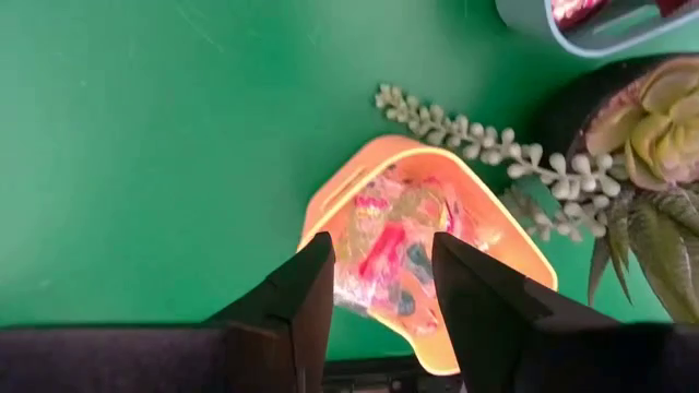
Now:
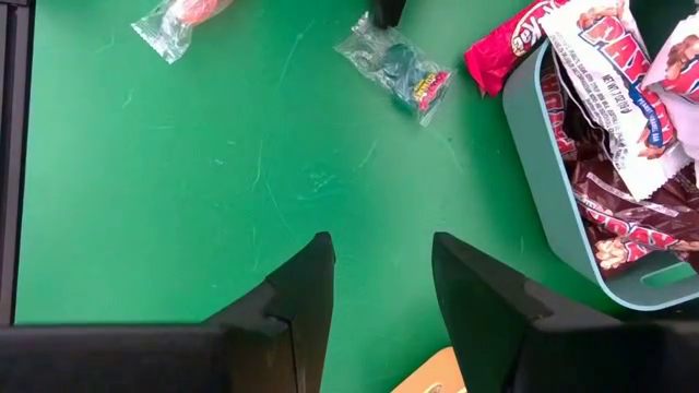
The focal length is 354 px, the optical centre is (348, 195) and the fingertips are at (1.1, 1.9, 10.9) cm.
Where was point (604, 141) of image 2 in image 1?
out of view
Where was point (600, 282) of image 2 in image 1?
[555, 34]
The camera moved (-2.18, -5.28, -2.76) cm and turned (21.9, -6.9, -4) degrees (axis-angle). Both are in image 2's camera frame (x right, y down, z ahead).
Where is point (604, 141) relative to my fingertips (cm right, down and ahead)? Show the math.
Same point in image 1: out of view, so can't triangulate
Depth by eye ≈ 17.9 cm
Right of the camera ≈ 13.1 cm
Down from the camera ≈ -2.8 cm
Offset = (right, down, depth) − fingertips = (13.1, -2.8, 17.9) − (1.1, 1.9, 10.9) = (12.0, -4.7, 7.0) cm
Between the fingers? no
